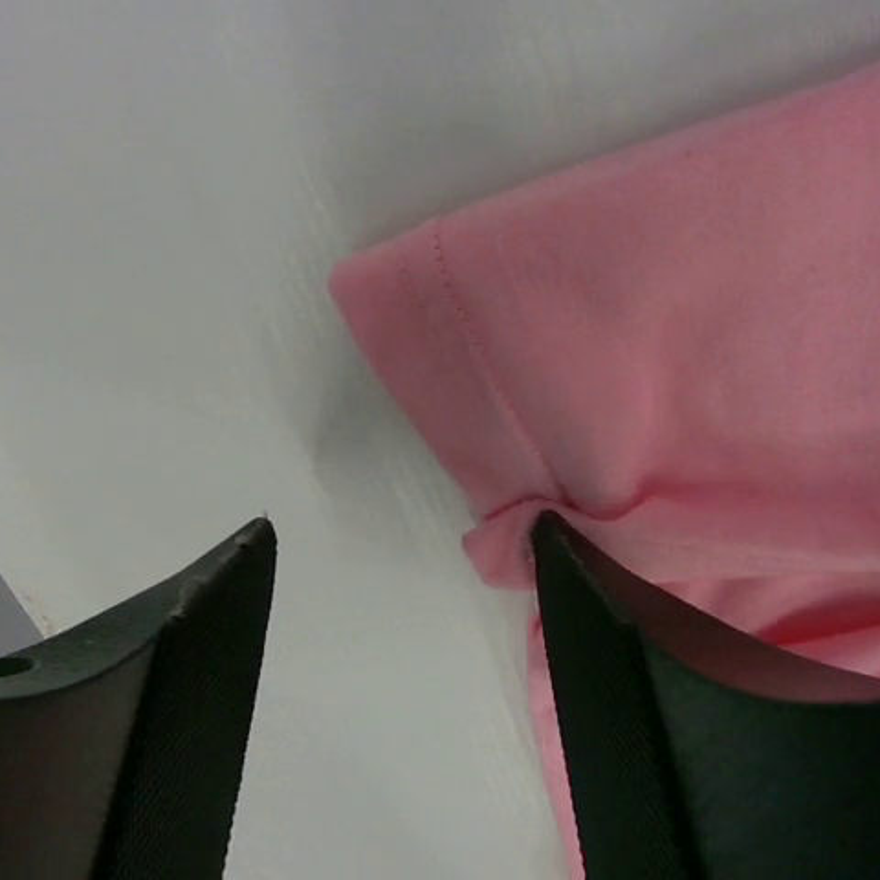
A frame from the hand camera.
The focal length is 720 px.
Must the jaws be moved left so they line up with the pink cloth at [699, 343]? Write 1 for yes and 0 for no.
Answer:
0
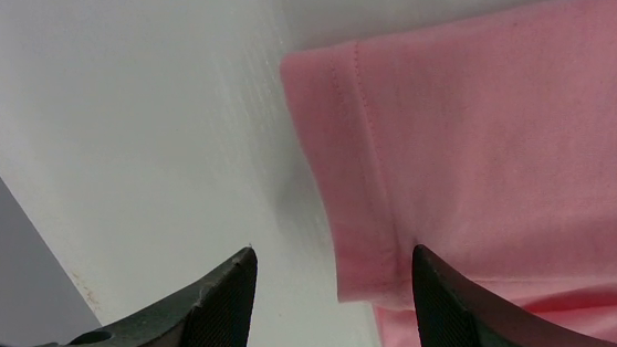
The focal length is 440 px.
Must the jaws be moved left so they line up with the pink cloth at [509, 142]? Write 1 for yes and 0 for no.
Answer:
0
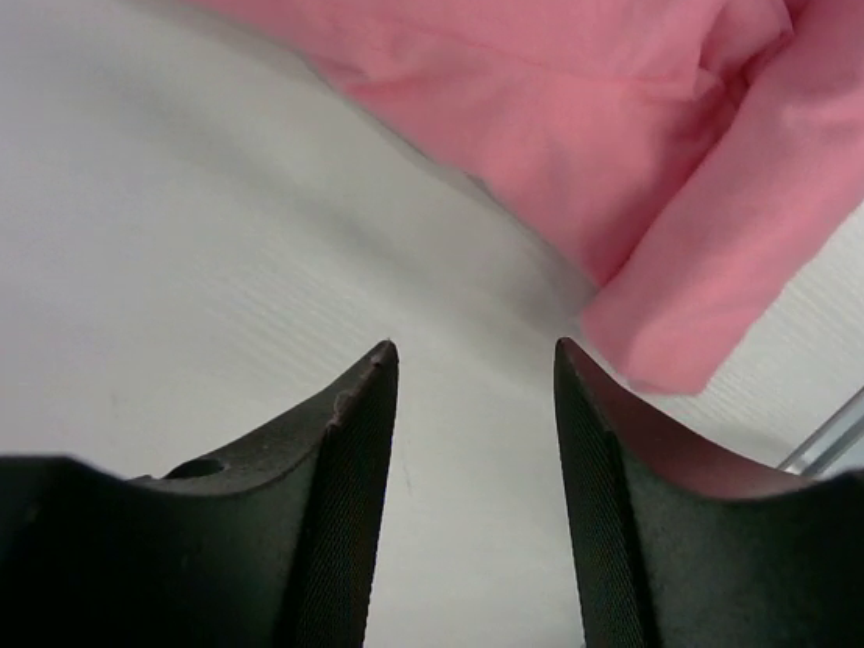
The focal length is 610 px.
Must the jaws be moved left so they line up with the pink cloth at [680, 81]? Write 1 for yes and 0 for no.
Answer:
0
